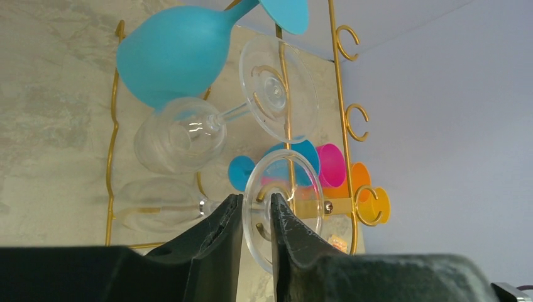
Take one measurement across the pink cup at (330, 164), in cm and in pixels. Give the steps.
Actual span ≈ 8.4 cm
Edge pixels: (329, 143), (333, 187)
Apparent span = √((333 - 329)² + (187 - 143)²) = 44 px
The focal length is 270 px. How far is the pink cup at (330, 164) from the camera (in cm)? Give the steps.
Distance from the camera = focal length · actual span / apparent span = 270 · 8.4 / 44 = 51.5 cm
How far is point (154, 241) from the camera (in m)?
0.424
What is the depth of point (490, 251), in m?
0.635
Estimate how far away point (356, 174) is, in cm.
56.5
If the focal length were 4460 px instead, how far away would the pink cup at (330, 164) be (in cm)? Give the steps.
Distance from the camera = focal length · actual span / apparent span = 4460 · 8.4 / 44 = 851.5 cm
